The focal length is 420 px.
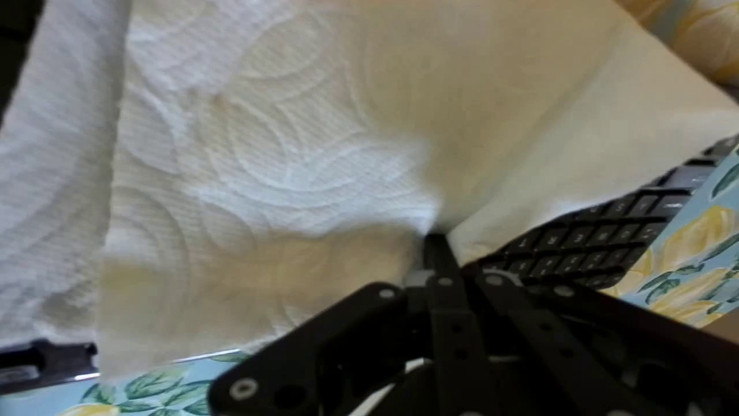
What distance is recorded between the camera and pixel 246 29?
0.107m

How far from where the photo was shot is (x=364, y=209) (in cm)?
15.2

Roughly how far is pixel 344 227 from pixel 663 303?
1.367 feet

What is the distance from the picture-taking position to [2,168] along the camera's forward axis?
10.7 centimetres

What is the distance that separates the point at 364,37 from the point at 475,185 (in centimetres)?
6.9

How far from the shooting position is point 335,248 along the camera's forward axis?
0.160 meters

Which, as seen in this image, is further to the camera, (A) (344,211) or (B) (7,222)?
(A) (344,211)

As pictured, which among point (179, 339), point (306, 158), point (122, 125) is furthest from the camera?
point (179, 339)

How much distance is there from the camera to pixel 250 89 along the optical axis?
11.5 centimetres

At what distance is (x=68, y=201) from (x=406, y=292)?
0.325ft

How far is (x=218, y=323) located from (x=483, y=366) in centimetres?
10.8

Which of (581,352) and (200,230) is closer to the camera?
(581,352)

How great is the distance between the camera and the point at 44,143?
0.108m

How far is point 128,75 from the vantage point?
10.4cm

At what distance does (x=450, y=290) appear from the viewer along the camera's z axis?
0.123 meters

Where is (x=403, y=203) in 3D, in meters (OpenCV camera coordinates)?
(0.012, -0.002, 0.156)

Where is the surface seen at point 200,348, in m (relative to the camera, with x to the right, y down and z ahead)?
(-0.065, 0.052, 0.161)

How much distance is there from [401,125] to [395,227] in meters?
0.043

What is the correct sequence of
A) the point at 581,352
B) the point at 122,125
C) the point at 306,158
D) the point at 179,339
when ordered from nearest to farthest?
the point at 581,352 < the point at 122,125 < the point at 306,158 < the point at 179,339

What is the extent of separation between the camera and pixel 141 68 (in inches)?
4.09

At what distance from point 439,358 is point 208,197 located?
0.271 ft

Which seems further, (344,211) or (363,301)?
(344,211)

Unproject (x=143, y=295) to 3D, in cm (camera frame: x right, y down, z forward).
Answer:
(-7.5, 2.8, 13.9)
